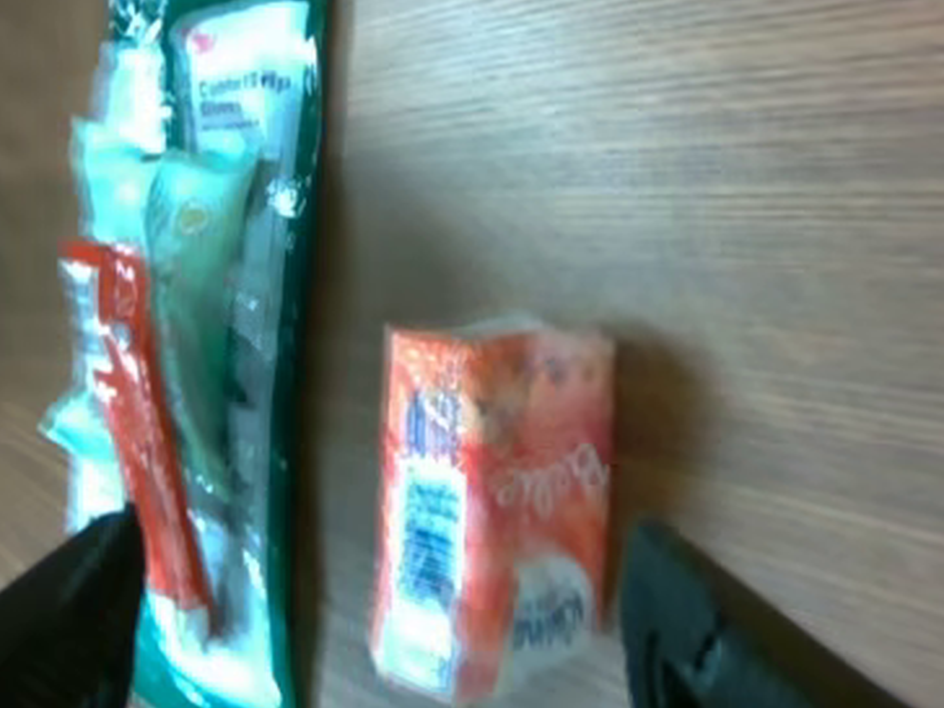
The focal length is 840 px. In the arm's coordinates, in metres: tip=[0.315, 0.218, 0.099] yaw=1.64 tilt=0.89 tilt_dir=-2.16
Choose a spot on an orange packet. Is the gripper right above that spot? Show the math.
Orange packet: at (125, 374)
Going straight down, the gripper lands at: (763, 440)
Error right in the image ≈ -0.169 m
Error up in the image ≈ 0.006 m
Image right, in the arm's axes = (cos(yaw), sin(yaw)) = (cos(1.64), sin(1.64)) = (-0.069, 0.998)
Image up, in the arm's axes = (-sin(yaw), cos(yaw)) = (-0.998, -0.069)
Move = error right * image right + error up * image up = -0.169 * (-0.069, 0.998) + 0.006 * (-0.998, -0.069) = (0.006, -0.169) m
Target = tip + move = (0.315, 0.218) + (0.006, -0.169) = (0.321, 0.049) m
Length of the move = sqrt(0.006^2 + (-0.169)^2) = 0.169 m
Lined up (within 0.02 m)? 0.169 >= 0.02, so no
